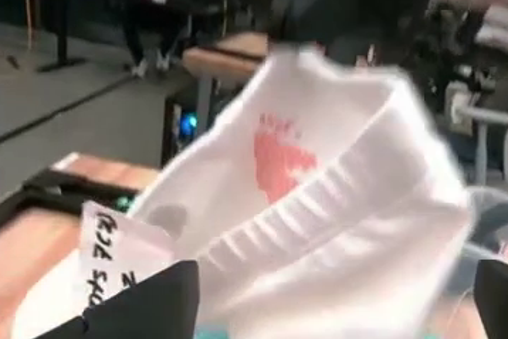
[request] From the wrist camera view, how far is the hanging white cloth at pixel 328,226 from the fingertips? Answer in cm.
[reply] 2.3 cm.
